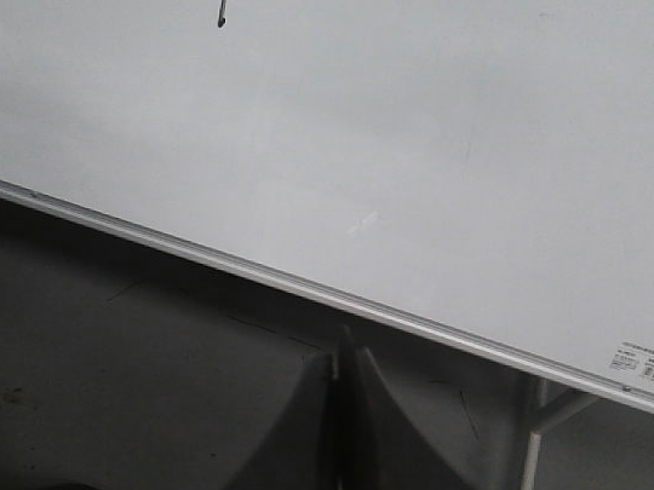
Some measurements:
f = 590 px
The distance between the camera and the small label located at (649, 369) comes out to 18.0 inches.
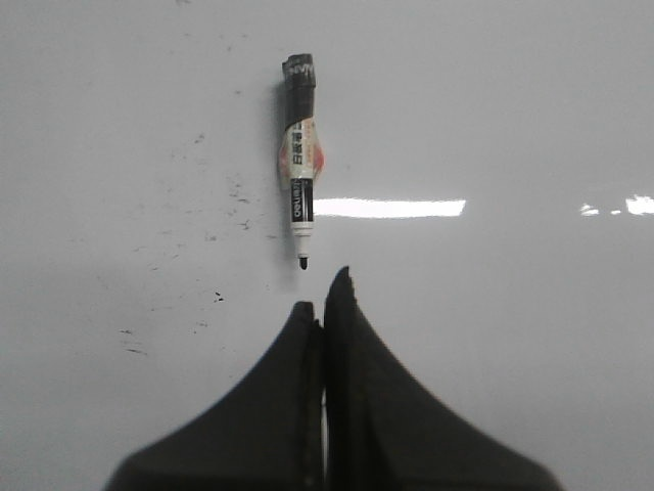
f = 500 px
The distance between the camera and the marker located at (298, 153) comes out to 12.4 inches.
